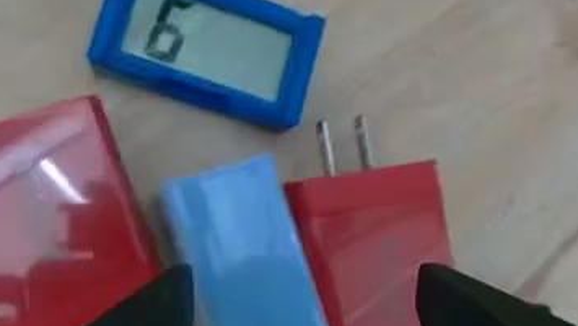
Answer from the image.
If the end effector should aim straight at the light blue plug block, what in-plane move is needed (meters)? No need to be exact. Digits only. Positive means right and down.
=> [-0.01, 0.01]
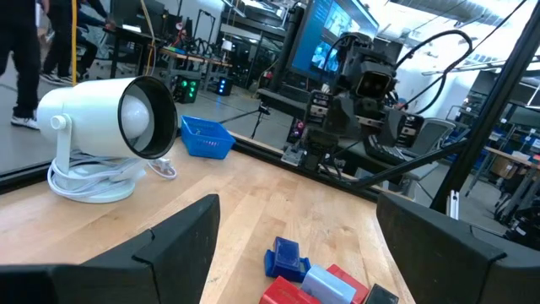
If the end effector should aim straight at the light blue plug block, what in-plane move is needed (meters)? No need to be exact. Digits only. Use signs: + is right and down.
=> [0.05, 0.18]
